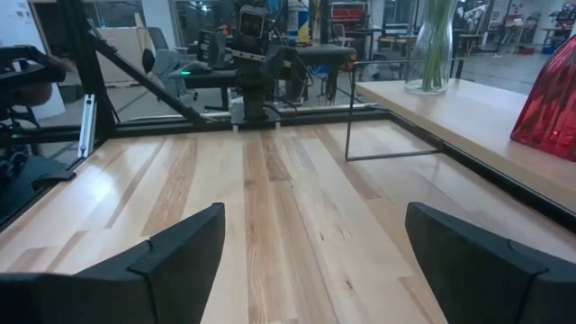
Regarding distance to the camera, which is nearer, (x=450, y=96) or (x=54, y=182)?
(x=450, y=96)

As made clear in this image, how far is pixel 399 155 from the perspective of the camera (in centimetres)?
58.1

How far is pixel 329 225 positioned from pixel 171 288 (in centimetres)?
33.3

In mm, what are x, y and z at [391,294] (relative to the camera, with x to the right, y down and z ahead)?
(101, 129, 285)

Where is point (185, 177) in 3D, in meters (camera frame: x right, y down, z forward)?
(-0.182, 0.025, 0.515)

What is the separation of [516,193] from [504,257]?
483 mm

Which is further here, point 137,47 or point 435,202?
point 137,47

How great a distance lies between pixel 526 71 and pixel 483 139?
17.957 ft

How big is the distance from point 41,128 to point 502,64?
5535 mm

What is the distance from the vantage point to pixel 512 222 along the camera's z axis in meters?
0.383

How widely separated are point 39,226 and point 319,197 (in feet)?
1.286

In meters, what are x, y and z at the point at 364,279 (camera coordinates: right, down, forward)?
(0.079, 0.121, 0.302)

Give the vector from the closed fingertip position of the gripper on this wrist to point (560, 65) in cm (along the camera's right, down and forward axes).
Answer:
(18.9, -9.0, 10.3)

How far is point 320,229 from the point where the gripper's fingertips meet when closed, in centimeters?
27.7

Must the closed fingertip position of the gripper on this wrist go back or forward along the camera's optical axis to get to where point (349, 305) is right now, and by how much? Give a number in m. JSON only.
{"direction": "forward", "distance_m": 0.166}

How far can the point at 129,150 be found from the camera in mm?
633

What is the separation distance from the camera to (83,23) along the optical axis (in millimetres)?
595

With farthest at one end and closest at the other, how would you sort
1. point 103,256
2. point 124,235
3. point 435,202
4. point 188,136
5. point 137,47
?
1. point 137,47
2. point 188,136
3. point 435,202
4. point 124,235
5. point 103,256

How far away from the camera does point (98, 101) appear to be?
26.03 inches

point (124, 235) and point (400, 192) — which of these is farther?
point (400, 192)

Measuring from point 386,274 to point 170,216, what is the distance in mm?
291

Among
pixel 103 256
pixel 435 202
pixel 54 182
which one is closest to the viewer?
pixel 103 256

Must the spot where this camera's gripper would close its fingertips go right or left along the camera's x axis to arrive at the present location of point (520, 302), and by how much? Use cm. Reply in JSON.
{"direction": "right", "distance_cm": 3.8}

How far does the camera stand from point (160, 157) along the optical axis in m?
0.599

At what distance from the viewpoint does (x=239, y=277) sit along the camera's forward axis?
307 mm

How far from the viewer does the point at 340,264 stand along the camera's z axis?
322 mm

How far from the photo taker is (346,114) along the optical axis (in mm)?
791
